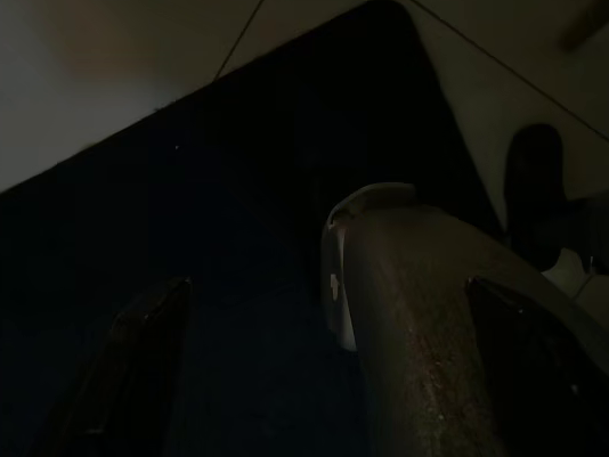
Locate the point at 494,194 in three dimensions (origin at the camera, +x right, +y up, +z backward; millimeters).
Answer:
(244, 44, -604)

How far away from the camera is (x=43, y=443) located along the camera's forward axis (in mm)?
62

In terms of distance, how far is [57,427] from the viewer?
64mm

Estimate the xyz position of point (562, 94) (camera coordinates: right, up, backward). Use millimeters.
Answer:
(324, 169, -590)

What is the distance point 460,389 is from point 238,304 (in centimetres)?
51.8

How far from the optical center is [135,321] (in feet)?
0.273

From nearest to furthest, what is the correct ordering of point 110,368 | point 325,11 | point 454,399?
point 110,368, point 454,399, point 325,11

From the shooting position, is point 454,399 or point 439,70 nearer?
point 454,399

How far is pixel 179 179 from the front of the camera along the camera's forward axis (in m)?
0.589

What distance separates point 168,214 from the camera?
1.940 ft

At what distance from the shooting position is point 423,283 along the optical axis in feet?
0.464

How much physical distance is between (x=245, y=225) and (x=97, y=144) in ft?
0.684

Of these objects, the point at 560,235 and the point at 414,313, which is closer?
the point at 414,313

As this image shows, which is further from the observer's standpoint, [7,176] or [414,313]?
[7,176]

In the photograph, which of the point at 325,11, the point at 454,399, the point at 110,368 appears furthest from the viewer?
the point at 325,11

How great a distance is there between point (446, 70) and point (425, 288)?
508 millimetres

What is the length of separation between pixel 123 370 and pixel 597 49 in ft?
2.257

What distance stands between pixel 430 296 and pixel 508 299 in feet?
0.126

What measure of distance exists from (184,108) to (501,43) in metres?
0.397

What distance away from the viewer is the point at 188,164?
58.8 centimetres

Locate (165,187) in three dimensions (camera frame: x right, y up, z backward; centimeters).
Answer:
(-17.5, 5.2, -58.9)

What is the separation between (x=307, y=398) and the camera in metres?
0.627

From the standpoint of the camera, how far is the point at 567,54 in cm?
58.3
